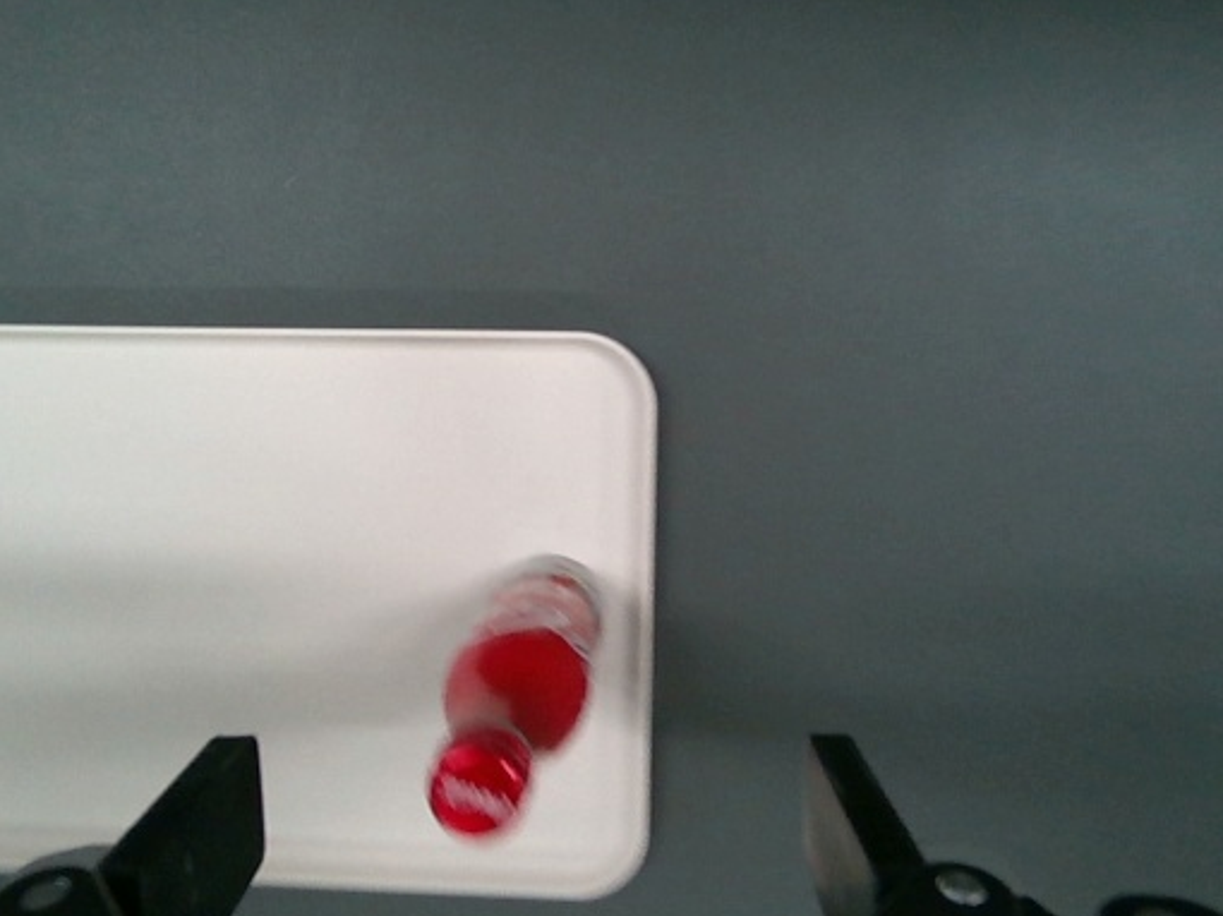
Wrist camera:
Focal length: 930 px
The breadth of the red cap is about 3.0 centimeters.
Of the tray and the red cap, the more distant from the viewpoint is the tray.
